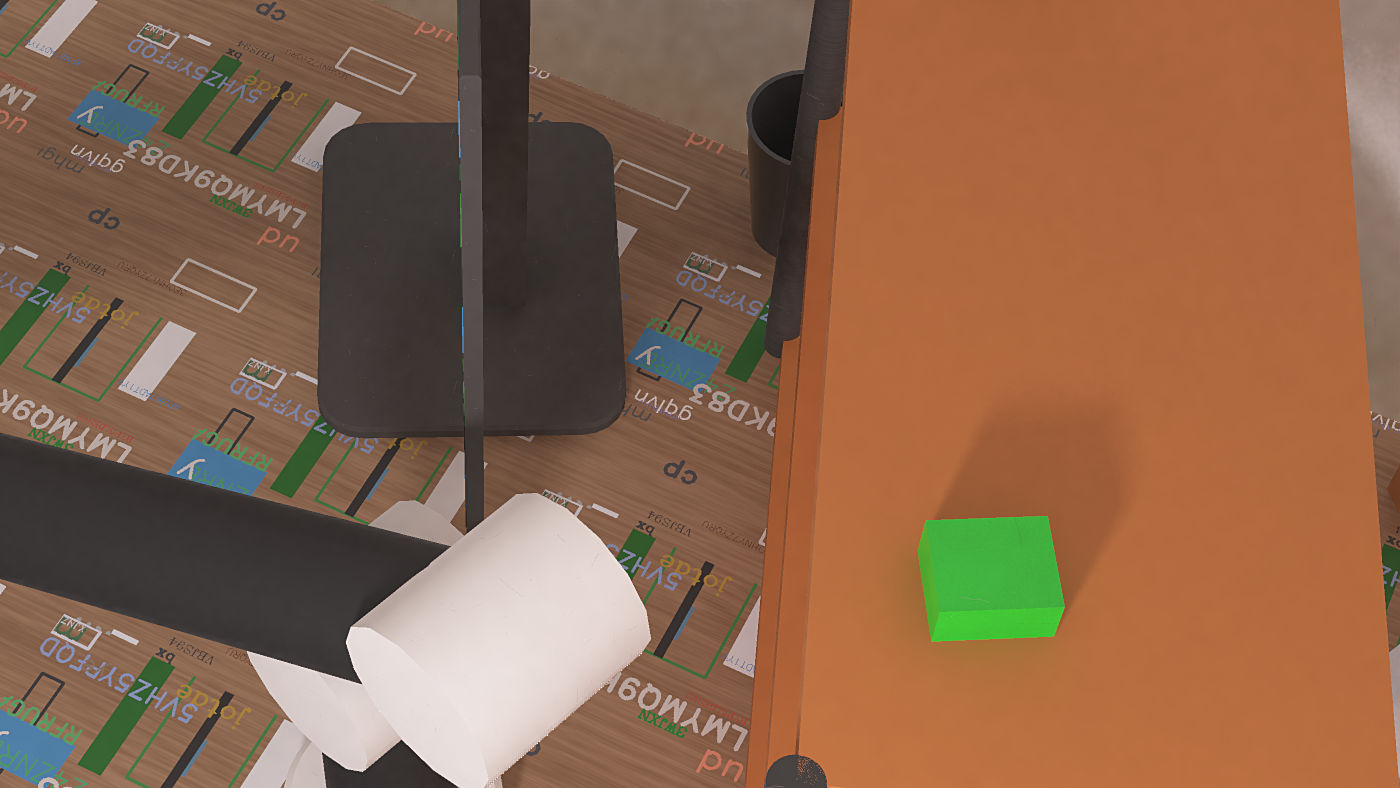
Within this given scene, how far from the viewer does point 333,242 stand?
1.458 m

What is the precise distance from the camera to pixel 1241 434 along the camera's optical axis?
0.951 m

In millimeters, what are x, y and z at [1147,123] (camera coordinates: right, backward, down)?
(182, -1035, -110)

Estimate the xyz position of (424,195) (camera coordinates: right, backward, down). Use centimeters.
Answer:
(-16.0, -148.1, -11.5)

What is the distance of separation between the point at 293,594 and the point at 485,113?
36.5 centimetres

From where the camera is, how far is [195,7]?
156.5cm

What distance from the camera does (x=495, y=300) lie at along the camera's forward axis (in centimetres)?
143.5

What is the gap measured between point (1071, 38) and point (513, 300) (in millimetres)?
467

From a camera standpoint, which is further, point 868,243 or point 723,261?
point 723,261

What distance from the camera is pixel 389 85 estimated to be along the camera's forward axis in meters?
1.540

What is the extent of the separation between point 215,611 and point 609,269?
0.471 meters

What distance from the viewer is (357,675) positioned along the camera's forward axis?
1017 mm

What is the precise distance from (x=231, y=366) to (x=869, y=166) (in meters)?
0.525

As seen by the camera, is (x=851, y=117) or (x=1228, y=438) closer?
(x=1228, y=438)

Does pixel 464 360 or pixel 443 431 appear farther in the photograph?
pixel 443 431

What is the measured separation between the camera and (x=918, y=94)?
3.399ft

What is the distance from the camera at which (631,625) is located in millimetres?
996
